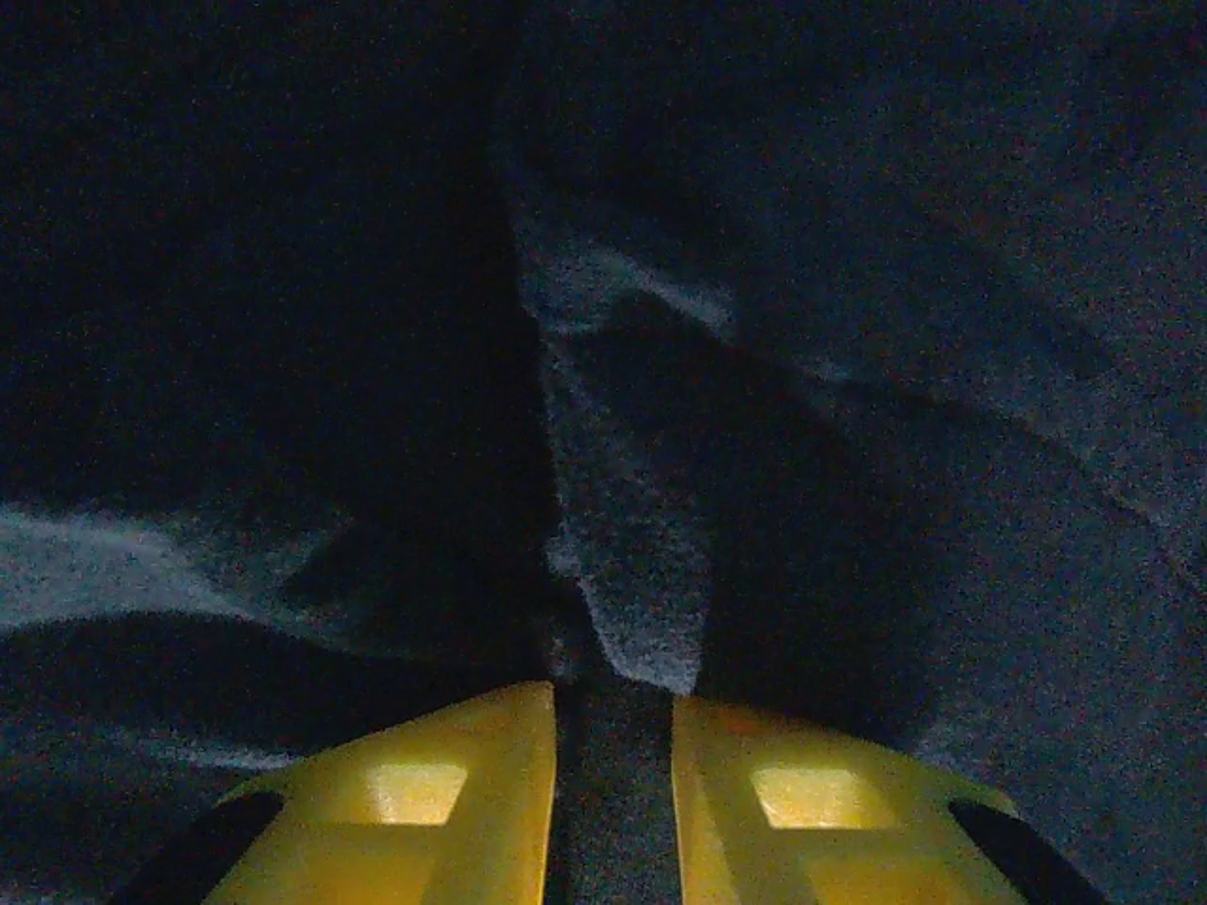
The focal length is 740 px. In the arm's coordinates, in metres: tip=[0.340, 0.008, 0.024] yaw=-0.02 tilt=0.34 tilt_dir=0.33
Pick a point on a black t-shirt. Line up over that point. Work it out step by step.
Black t-shirt: at (849, 378)
Going straight down, the gripper lands at: (608, 711)
Gap right in the image ≈ 0.030 m
Gap up in the image ≈ 0.042 m
Image right, in the arm's axes = (cos(yaw), sin(yaw)) = (cos(-0.02), sin(-0.02)) = (1.000, -0.020)
Image up, in the arm's axes = (-sin(yaw), cos(yaw)) = (0.020, 1.000)
Move = gap right × image right + gap up × image up = 0.030 × (1.000, -0.020) + 0.042 × (0.020, 1.000) = (0.031, 0.041) m
Target = tip + move = (0.340, 0.008) + (0.031, 0.041) = (0.371, 0.049) m
Distance to move = √(0.031² + 0.041²) = 0.051 m
Already lined up (within 0.02 m)? 0.051 ≥ 0.02, so no
